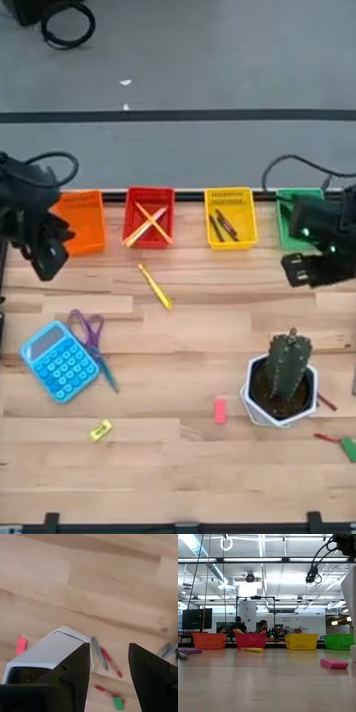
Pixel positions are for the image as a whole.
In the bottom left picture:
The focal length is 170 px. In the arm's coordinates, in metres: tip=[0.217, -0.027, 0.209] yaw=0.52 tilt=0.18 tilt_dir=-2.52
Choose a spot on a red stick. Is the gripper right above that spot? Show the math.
Red stick: at (110, 662)
Going straight down, the gripper lands at: (121, 588)
Gap right in the image: about -0.014 m
Gap up in the image: about -0.163 m
Image right, in the arm's axes = (cos(yaw), sin(yaw)) = (cos(0.52), sin(0.52)) = (0.868, 0.497)
Image up, in the arm's axes = (-sin(yaw), cos(yaw)) = (-0.497, 0.868)
Move = gap right * image right + gap up * image up = -0.014 * (0.868, 0.497) + (-0.163) * (-0.497, 0.868) = (0.069, -0.148) m
Target = tip + move = (0.217, -0.027) + (0.069, -0.148) = (0.286, -0.175) m
Length of the move = sqrt(0.069^2 + (-0.148)^2) = 0.163 m
Lined up (within 0.02 m)? 0.163 >= 0.02, so no
